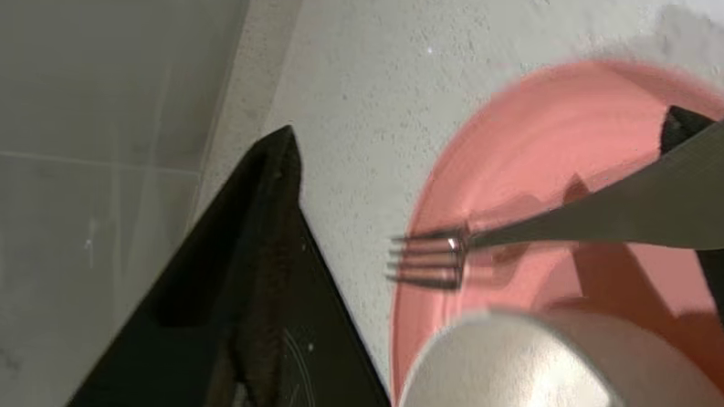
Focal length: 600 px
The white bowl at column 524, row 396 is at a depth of 21.0 centimetres.
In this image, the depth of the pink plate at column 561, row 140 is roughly 21.3 centimetres.
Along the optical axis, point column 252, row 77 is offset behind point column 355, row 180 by 15.1 centimetres.
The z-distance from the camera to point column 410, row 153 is 32.4 centimetres.
